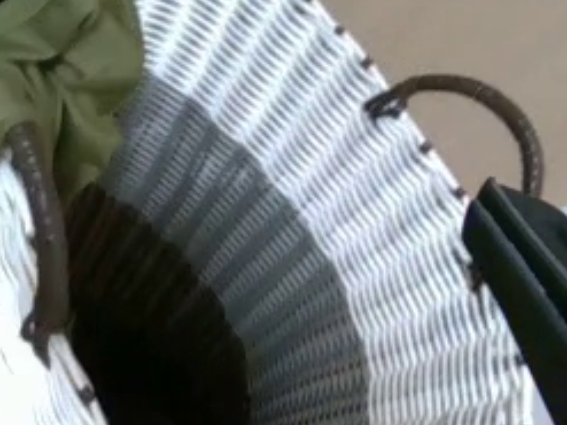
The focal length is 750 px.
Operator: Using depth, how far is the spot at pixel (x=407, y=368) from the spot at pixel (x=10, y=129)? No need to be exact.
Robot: about 14 in
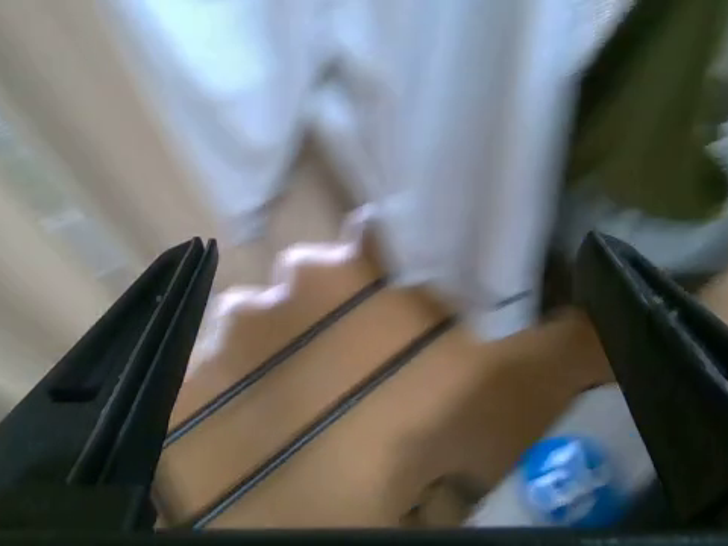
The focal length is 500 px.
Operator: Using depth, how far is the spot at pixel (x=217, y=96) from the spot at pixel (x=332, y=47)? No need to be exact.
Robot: about 5 in
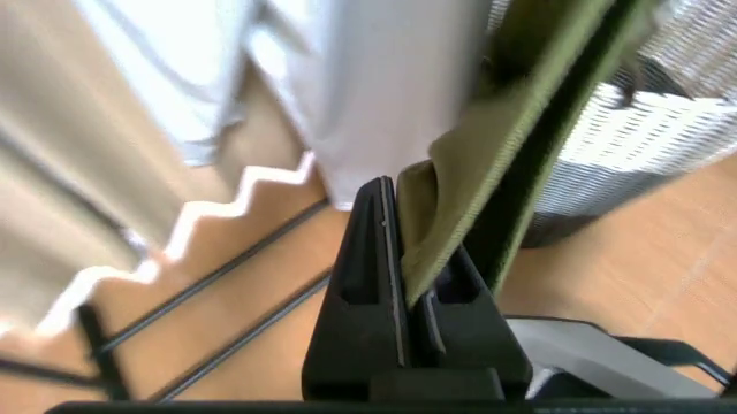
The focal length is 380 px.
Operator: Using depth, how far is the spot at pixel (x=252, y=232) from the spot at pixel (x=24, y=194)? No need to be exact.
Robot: about 16 in
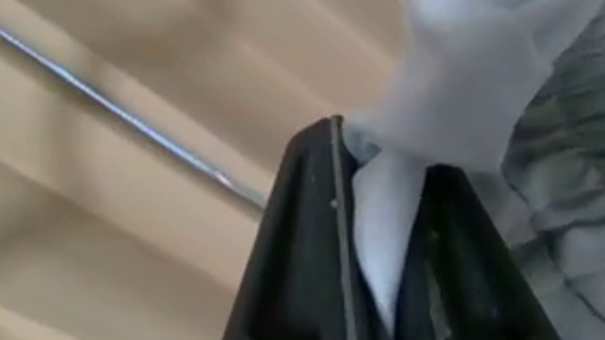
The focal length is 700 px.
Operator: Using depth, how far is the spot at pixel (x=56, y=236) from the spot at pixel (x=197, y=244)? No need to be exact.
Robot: about 5 in
